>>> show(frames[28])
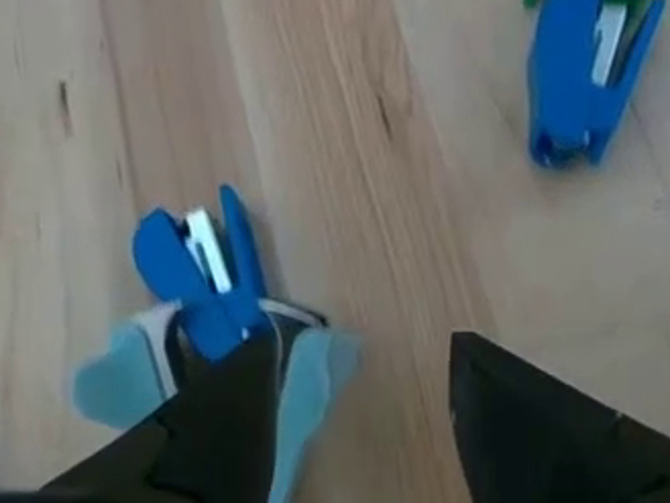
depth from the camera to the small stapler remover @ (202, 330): 0.138 m
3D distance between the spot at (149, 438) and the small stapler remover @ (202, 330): 0.071 m
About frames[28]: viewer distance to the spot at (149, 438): 0.068 m
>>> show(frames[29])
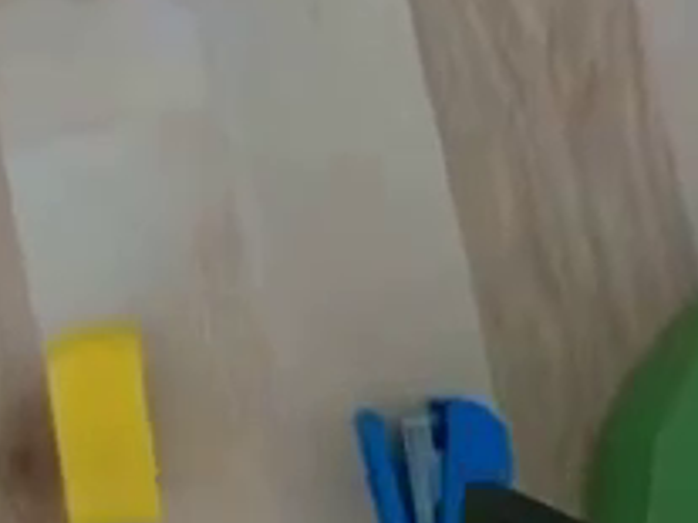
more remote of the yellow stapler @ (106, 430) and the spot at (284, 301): The spot at (284, 301)
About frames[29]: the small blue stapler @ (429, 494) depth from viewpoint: 0.209 m
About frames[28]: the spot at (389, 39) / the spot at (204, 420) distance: 0.122 m
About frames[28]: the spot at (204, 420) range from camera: 0.072 m
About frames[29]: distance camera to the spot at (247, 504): 0.214 m
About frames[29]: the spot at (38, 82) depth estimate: 0.216 m
